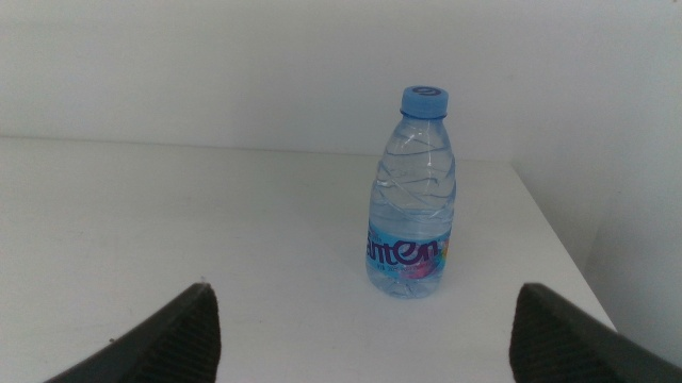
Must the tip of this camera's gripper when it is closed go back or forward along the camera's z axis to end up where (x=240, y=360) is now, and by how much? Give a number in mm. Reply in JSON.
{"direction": "forward", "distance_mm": 218}

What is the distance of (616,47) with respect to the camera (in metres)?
0.568

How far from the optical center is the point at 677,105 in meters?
0.522

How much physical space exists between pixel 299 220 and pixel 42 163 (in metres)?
0.326

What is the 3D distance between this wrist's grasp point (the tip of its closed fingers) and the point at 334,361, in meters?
0.239

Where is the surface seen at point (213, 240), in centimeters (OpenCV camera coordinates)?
(-12.1, 4.7, 46.0)

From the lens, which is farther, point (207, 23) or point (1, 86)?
point (1, 86)

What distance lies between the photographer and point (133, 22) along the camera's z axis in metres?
0.572

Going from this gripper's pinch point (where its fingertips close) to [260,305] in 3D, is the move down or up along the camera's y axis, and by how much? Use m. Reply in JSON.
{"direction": "down", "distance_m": 0.060}

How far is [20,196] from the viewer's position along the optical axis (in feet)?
1.646

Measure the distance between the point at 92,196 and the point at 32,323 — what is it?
0.192 metres

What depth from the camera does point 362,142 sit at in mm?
644

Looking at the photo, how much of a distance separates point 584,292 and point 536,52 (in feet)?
0.977

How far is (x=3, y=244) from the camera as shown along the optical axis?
431 mm

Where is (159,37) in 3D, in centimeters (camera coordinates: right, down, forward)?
(-21.7, -18.4, 58.0)

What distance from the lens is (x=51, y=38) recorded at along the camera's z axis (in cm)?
58.4

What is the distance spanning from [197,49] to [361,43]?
0.652 ft

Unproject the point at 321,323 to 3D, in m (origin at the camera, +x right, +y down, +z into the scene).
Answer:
(-0.015, 0.102, 0.371)

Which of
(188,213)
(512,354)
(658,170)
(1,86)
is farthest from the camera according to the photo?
(1,86)

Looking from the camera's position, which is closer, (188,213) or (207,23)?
(188,213)

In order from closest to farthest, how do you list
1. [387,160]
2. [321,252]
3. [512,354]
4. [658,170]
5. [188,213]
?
[512,354]
[387,160]
[321,252]
[188,213]
[658,170]

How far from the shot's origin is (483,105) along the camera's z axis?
0.612 m

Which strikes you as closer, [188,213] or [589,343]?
[589,343]

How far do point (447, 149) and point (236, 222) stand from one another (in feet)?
0.782

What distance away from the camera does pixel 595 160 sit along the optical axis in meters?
0.642

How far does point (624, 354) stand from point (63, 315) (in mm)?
386

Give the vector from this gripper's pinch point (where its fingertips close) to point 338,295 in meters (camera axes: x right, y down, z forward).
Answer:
(-0.009, 0.055, 0.284)
